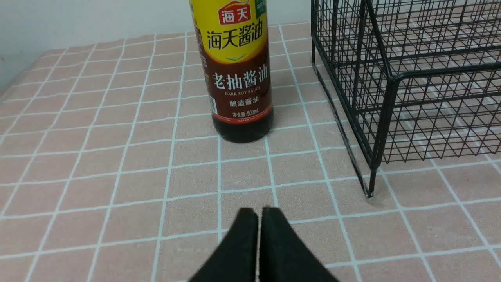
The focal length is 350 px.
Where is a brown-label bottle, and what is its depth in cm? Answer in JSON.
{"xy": [230, 22], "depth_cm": 28.2}
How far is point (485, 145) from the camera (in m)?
0.349
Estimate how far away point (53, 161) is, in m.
0.383
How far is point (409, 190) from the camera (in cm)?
31.5
